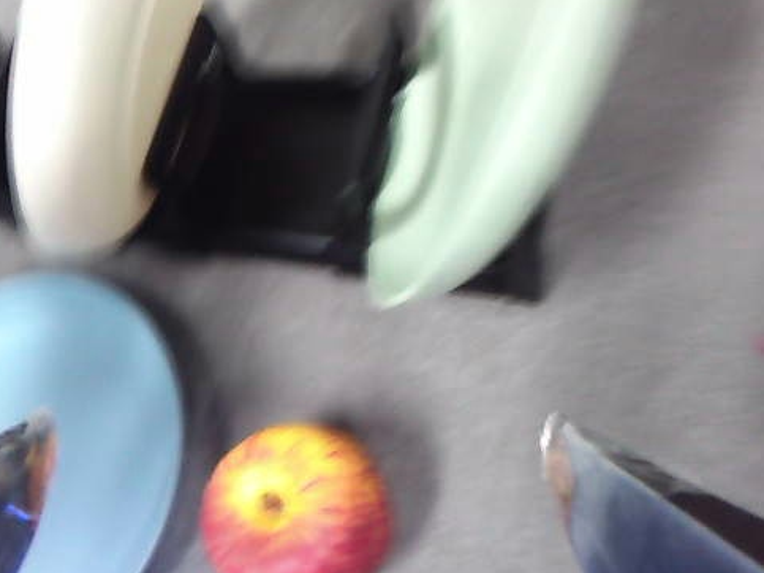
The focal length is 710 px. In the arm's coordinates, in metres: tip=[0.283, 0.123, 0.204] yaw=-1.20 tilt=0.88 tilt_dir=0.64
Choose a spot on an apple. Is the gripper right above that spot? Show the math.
Apple: at (296, 515)
Going straight down, the gripper lands at: (439, 559)
Offset right in the image ≈ -0.044 m
Offset up in the image ≈ 0.009 m
Image right, in the arm's axes = (cos(yaw), sin(yaw)) = (cos(-1.20), sin(-1.20)) = (0.362, -0.932)
Image up, in the arm's axes = (-sin(yaw), cos(yaw)) = (0.932, 0.362)
Move = offset right × image right + offset up × image up = -0.044 × (0.362, -0.932) + 0.009 × (0.932, 0.362) = (-0.008, 0.044) m
Target = tip + move = (0.283, 0.123) + (-0.008, 0.044) = (0.275, 0.167) m
Length of the move = √((-0.008)² + 0.044²) = 0.045 m
Lined up (within 0.02 m)? 0.045 ≥ 0.02, so no
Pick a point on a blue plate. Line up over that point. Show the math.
Blue plate: at (95, 410)
Going straight down, the gripper lands at: (439, 559)
Offset right in the image ≈ -0.173 m
Offset up in the image ≈ 0.077 m
Image right, in the arm's axes = (cos(yaw), sin(yaw)) = (cos(-1.20), sin(-1.20)) = (0.362, -0.932)
Image up, in the arm's axes = (-sin(yaw), cos(yaw)) = (0.932, 0.362)
Move = offset right × image right + offset up × image up = -0.173 × (0.362, -0.932) + 0.077 × (0.932, 0.362) = (0.009, 0.189) m
Target = tip + move = (0.283, 0.123) + (0.009, 0.189) = (0.292, 0.312) m
Length of the move = √(0.009² + 0.189²) = 0.189 m
Lined up before moving (within 0.02 m)? 0.189 ≥ 0.02, so no
